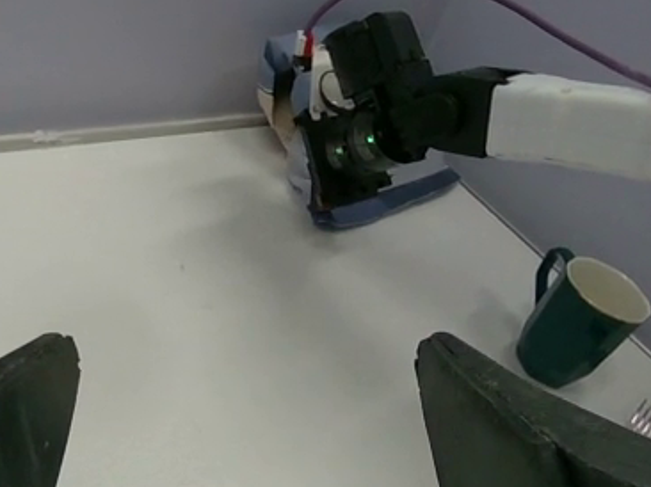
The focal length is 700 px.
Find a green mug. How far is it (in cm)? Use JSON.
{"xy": [591, 310], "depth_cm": 60.4}
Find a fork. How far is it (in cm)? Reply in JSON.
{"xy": [646, 415], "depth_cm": 68.7}
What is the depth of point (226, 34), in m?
0.77
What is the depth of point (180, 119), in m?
0.82
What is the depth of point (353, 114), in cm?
59.0
